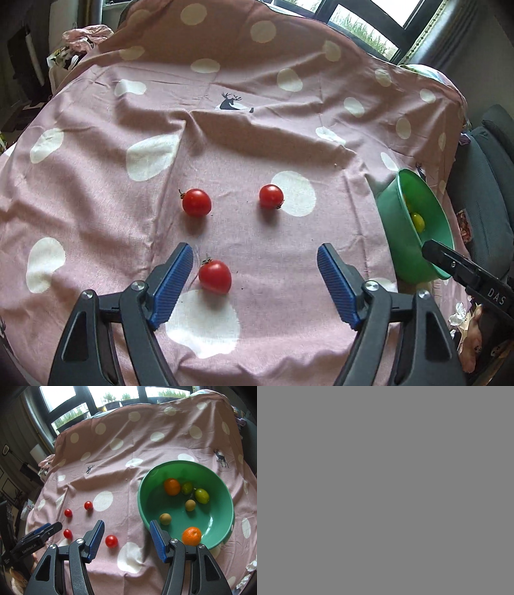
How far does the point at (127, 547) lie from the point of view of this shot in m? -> 0.186m.
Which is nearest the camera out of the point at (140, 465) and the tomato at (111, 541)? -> The tomato at (111, 541).
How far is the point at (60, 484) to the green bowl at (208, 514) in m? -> 0.574m.
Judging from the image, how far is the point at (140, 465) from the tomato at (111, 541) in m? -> 0.254m.
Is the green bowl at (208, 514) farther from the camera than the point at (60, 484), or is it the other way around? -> The point at (60, 484).
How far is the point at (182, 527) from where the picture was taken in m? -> 0.192m.
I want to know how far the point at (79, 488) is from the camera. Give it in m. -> 0.344m.
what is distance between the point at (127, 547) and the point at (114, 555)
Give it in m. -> 0.043m.
